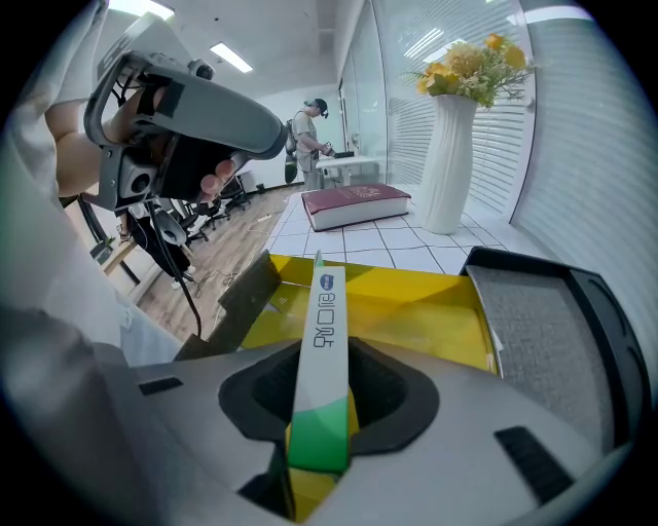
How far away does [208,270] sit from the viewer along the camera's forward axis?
153.9 centimetres

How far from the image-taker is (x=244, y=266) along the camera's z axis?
59.96 inches

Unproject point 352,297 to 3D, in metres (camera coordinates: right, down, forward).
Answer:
(0.023, 0.040, 0.171)

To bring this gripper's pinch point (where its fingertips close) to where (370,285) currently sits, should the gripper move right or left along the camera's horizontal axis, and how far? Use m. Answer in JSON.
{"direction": "right", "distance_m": 0.047}

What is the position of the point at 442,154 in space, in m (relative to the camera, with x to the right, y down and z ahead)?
(0.176, -0.171, 0.185)

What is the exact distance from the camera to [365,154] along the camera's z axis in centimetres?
174.2

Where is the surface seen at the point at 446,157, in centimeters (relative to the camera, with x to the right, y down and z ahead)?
(18.1, -16.4, 18.3)

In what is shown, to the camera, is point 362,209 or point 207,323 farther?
point 207,323

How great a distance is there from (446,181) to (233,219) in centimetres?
340.8

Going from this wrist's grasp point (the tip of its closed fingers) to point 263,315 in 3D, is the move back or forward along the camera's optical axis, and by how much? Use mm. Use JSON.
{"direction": "forward", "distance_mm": 59}

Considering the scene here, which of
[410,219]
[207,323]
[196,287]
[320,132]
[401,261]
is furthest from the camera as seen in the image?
[320,132]

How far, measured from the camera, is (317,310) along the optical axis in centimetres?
9.4

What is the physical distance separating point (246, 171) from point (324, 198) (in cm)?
466.0

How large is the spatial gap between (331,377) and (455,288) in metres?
0.136

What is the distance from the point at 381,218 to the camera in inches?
12.81

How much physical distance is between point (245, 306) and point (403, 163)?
1.191 metres

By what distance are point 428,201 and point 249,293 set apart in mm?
312

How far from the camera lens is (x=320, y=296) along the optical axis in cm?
9.9

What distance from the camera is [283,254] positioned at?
25.9cm

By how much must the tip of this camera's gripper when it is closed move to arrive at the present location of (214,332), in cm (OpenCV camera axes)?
(-9.7, 1.0, 0.5)

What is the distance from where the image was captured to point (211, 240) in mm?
2143

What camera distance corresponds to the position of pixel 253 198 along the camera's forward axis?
3.771 metres

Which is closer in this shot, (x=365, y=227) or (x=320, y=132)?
(x=365, y=227)

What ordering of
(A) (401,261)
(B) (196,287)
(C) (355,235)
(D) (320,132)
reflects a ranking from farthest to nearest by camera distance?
(D) (320,132), (B) (196,287), (C) (355,235), (A) (401,261)

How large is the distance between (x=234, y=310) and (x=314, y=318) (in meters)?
0.095

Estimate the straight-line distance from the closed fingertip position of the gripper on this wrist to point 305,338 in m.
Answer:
0.029

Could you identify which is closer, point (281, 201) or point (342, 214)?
point (342, 214)
